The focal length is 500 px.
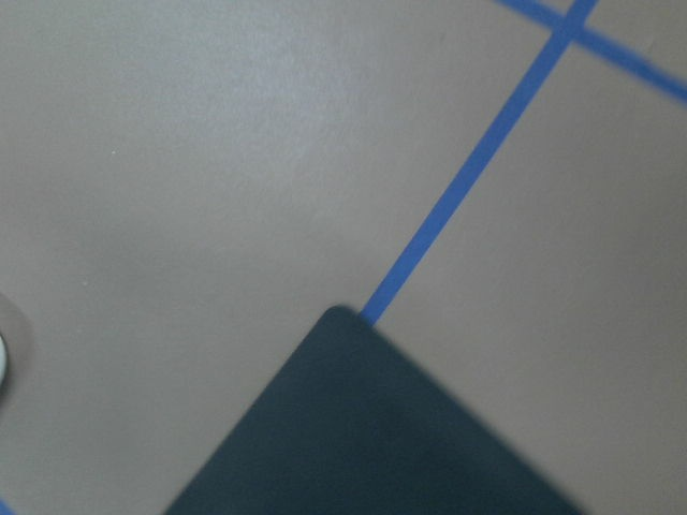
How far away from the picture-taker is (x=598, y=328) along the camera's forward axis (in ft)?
0.867

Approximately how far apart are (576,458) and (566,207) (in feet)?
0.438

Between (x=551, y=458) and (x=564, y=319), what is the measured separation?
7.4cm

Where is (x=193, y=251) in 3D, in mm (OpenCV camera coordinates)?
(-88, -2, 290)

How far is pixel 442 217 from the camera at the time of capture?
27.8cm

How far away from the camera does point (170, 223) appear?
293 millimetres

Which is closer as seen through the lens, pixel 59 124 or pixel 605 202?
pixel 605 202

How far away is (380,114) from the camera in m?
0.286

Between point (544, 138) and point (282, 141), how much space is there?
14.8 centimetres

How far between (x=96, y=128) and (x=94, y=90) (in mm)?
24

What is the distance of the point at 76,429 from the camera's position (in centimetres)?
29.0

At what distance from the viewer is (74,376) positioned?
0.959 feet

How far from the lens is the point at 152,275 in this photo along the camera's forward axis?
11.47 inches

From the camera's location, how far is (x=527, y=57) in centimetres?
27.9

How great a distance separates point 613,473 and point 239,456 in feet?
0.656

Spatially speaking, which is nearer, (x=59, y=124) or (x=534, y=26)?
(x=534, y=26)

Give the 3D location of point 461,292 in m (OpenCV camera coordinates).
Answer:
(0.065, 0.020, 0.274)

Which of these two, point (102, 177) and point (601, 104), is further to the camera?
point (102, 177)

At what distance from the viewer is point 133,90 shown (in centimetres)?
30.1

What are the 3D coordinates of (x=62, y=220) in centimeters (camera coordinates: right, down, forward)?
(-17.0, -2.1, 29.9)

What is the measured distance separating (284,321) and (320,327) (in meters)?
0.021
